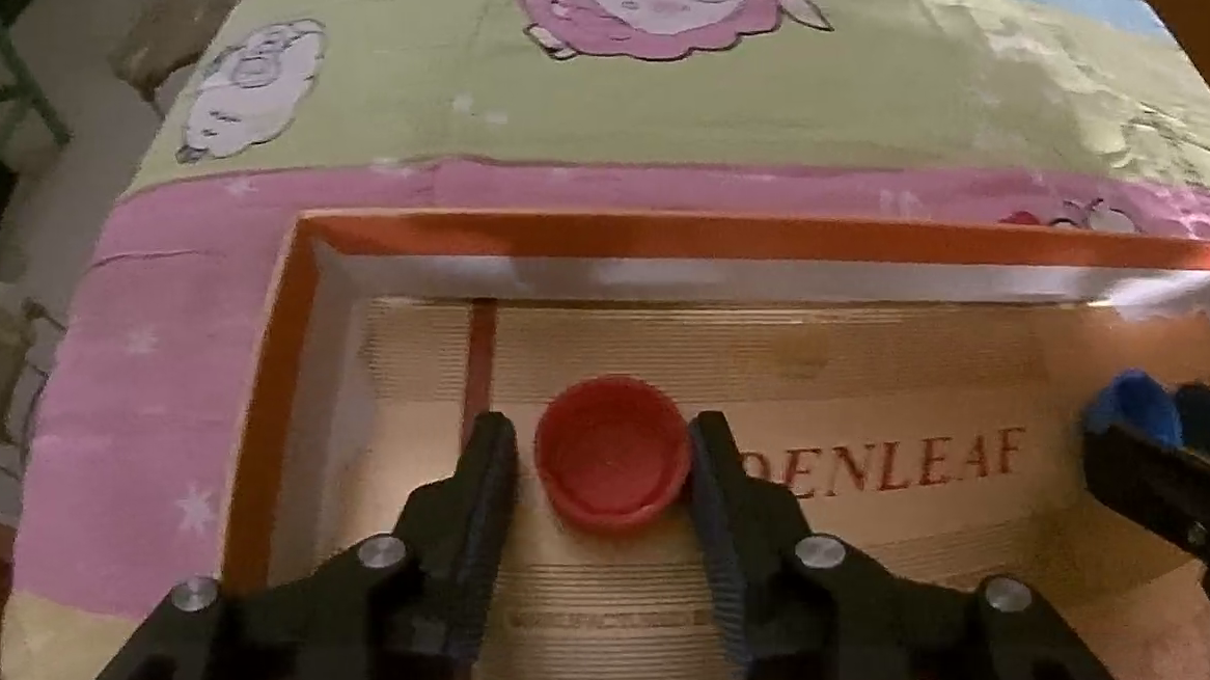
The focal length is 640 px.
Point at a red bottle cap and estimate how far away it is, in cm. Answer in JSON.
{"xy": [610, 442], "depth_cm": 12.0}
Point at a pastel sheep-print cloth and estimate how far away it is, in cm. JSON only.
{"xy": [604, 26], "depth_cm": 21.1}
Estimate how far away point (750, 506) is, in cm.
8.9
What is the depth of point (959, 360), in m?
0.142
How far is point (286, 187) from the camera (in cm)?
16.7
